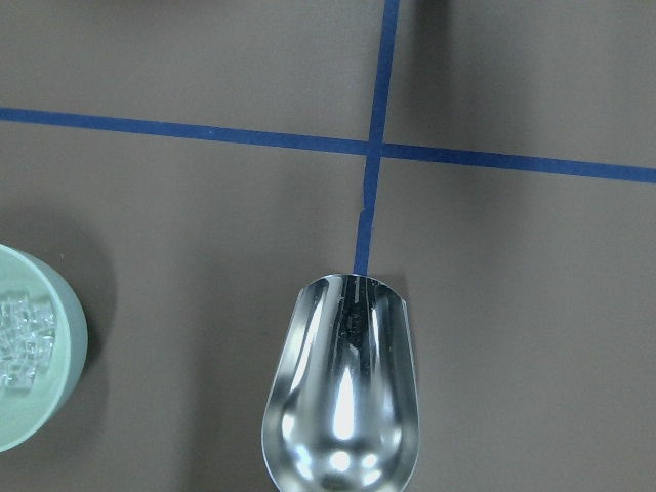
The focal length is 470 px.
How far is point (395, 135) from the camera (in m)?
0.336
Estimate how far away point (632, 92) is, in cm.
32.4
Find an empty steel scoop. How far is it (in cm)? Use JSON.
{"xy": [344, 388], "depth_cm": 30.4}
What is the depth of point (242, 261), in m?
0.342
